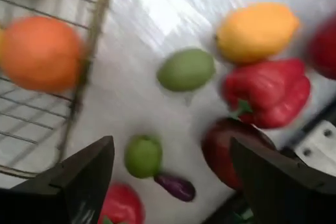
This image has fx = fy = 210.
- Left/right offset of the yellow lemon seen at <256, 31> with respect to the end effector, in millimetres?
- My estimate is 84 millimetres right.
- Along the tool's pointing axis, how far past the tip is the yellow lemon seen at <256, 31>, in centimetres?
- 11.1 centimetres in the pointing direction.
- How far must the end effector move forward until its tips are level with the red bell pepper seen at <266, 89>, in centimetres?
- The red bell pepper seen at <266, 89> is 9.0 centimetres ahead.
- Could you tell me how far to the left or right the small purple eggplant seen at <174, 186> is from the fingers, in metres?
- Should be 0.014 metres right.
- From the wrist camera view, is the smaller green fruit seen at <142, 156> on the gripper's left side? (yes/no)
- yes
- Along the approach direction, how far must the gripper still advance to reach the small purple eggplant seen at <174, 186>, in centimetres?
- Roughly 10.6 centimetres.
